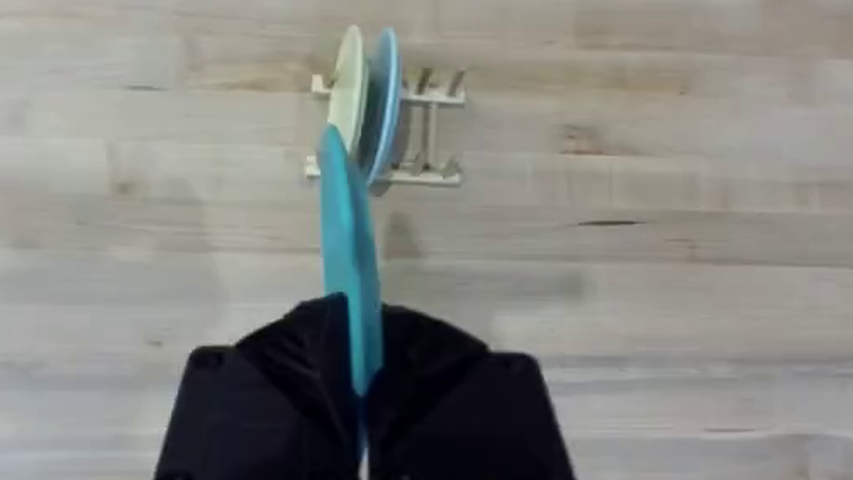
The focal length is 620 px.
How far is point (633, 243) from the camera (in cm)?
52.3
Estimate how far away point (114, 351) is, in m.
0.502
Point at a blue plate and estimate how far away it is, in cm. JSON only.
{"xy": [384, 94], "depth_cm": 41.6}
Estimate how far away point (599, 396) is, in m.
0.514
